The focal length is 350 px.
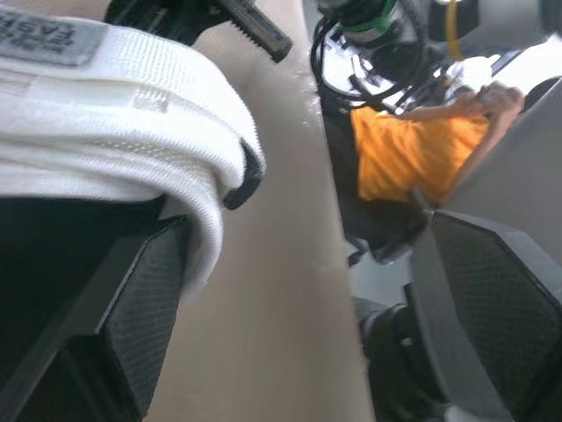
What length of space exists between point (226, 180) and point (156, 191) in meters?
0.020

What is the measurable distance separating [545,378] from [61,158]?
0.349 ft

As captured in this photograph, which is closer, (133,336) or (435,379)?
(133,336)

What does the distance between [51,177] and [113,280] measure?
0.109ft

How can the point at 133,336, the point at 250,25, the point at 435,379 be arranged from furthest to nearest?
the point at 435,379
the point at 250,25
the point at 133,336

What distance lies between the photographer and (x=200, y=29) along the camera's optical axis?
0.184 metres

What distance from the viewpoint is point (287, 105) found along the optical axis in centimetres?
33.3

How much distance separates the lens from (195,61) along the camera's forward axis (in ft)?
0.319

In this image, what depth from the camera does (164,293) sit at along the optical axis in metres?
0.080

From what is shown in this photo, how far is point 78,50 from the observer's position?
83 mm

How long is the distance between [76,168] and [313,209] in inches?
8.38

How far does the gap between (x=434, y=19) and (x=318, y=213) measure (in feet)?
0.645

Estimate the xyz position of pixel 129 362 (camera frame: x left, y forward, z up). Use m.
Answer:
(0.029, 0.063, -0.028)

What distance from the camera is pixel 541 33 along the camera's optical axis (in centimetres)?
27.5

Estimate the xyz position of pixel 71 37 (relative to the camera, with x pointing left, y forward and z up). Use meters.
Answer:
(0.053, 0.085, 0.043)

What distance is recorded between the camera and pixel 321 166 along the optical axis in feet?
1.021

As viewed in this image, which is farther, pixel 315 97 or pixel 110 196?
pixel 315 97

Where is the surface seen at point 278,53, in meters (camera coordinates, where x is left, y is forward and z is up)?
(0.003, 0.185, 0.084)

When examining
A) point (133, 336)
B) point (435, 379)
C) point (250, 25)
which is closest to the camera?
point (133, 336)

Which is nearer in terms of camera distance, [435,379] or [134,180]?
[134,180]

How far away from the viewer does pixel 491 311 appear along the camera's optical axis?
0.074m

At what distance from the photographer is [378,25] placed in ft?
0.843
